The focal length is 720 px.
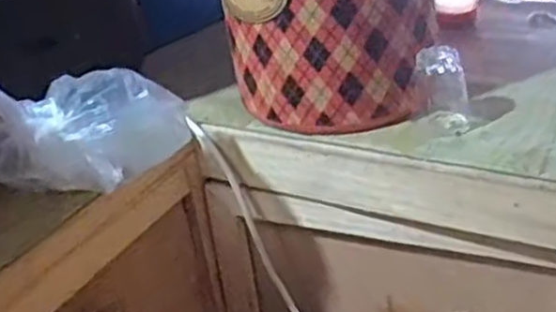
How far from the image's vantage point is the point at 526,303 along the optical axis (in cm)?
86.8

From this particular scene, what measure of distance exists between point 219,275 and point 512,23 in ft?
1.98

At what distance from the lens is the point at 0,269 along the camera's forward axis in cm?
77.5

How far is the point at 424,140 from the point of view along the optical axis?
86.6 cm

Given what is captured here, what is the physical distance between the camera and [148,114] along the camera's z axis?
84.6 cm

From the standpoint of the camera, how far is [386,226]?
896mm

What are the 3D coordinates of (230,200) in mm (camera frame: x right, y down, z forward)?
(-65, 62, 1014)

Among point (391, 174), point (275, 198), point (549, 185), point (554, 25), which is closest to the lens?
point (549, 185)

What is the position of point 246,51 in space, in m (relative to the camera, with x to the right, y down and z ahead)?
(-0.039, -0.131, 0.897)

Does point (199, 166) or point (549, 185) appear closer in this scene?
point (549, 185)

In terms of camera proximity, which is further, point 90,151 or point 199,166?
point 199,166

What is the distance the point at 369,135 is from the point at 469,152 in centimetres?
12.2

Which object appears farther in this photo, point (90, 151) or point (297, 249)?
point (297, 249)

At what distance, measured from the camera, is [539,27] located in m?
1.08

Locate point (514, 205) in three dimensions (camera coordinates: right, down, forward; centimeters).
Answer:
(26.0, 5.5, 77.8)

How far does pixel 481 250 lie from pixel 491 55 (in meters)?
0.38

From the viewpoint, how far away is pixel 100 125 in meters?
0.78

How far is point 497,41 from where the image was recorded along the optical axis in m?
1.09

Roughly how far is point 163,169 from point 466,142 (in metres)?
0.37

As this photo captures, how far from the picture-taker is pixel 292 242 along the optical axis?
99.9 cm

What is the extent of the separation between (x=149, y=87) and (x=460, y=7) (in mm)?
579

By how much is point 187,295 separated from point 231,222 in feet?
0.43

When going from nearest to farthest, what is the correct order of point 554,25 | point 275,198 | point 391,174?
point 391,174 < point 275,198 < point 554,25
